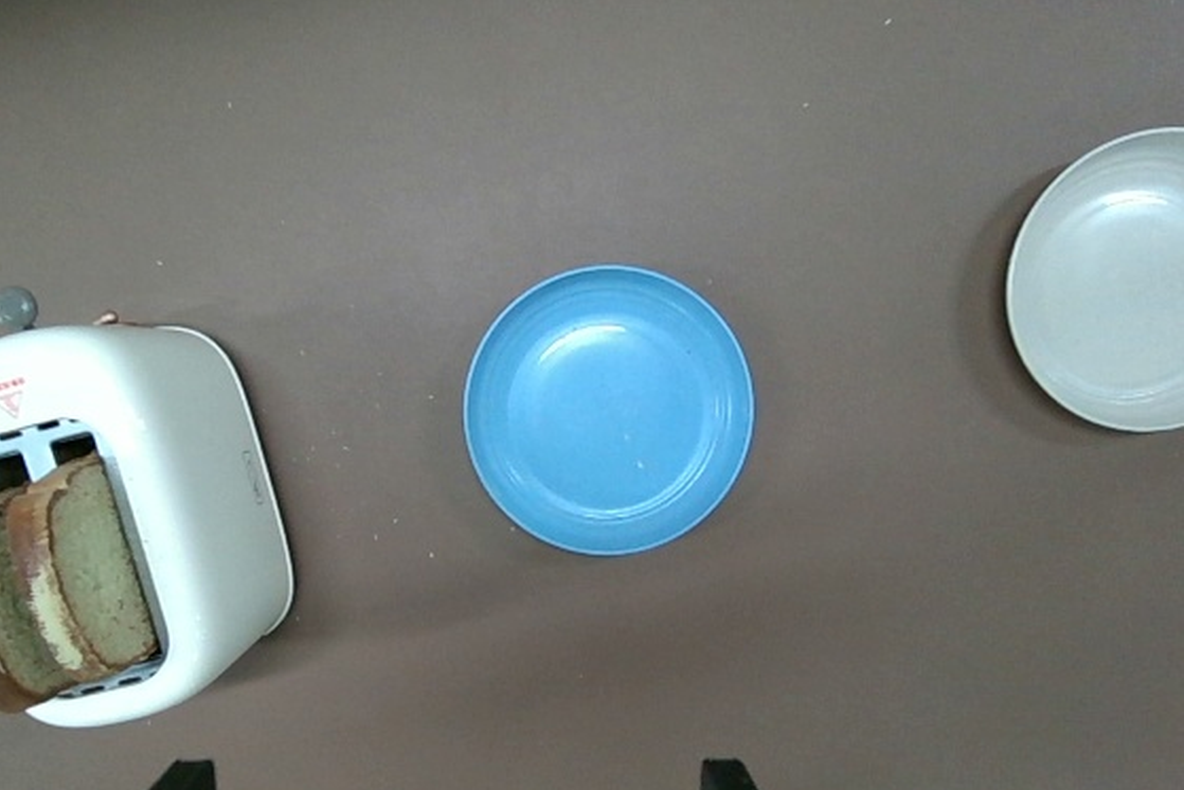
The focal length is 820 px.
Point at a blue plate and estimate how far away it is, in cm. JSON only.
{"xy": [606, 395], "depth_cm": 58.0}
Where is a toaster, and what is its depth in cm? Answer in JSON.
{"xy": [151, 399], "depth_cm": 45.2}
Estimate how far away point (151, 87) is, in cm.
56.7
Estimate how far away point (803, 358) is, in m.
0.58
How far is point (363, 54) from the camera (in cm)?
56.1
